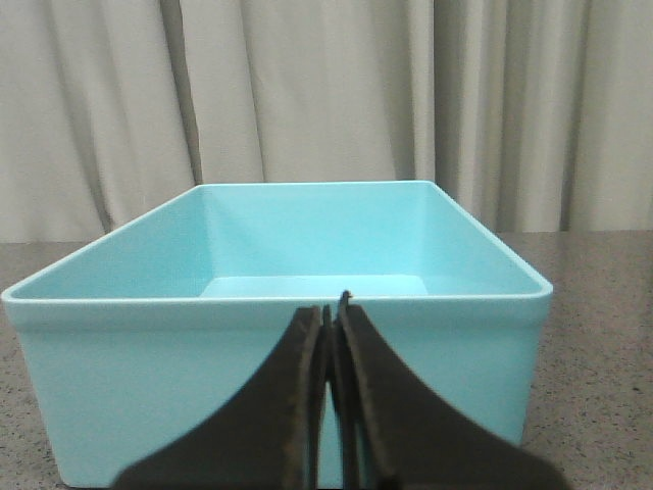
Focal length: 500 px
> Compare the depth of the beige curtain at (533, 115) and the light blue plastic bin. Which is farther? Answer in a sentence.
The beige curtain is deeper.
